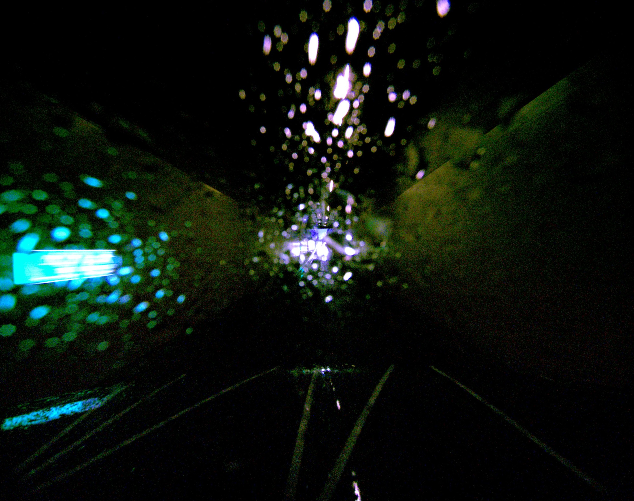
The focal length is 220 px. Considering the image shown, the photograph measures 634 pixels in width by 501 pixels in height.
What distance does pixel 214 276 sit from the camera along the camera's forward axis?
5.43 metres

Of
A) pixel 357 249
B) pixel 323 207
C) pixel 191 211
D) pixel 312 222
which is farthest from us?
pixel 312 222

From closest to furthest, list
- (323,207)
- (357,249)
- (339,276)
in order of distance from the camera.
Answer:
(339,276), (357,249), (323,207)

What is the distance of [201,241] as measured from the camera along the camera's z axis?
4.81 meters

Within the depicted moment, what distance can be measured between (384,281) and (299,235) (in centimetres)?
1714

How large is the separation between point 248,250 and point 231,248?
145 cm

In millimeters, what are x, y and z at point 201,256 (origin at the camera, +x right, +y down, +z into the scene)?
(-2536, 68, 4857)

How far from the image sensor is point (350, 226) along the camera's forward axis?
17.9 meters

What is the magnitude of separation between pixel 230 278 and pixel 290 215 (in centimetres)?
1242

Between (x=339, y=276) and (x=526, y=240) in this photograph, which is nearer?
(x=526, y=240)

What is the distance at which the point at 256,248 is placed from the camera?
8.78 m

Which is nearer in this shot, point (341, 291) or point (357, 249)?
point (341, 291)

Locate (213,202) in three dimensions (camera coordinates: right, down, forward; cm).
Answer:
(-253, -121, 538)

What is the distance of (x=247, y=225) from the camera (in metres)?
7.75

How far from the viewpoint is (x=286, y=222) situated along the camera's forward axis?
15.9 meters

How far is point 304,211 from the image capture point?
20421 millimetres

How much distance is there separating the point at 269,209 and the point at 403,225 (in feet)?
23.0

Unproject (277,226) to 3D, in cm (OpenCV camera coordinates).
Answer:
(-237, -151, 1288)

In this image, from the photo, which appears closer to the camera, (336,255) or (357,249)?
(357,249)

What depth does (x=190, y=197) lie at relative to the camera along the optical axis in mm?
4407

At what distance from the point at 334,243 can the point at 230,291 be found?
126 feet

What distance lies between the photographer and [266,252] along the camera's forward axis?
412 inches

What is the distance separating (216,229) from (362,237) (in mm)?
8806
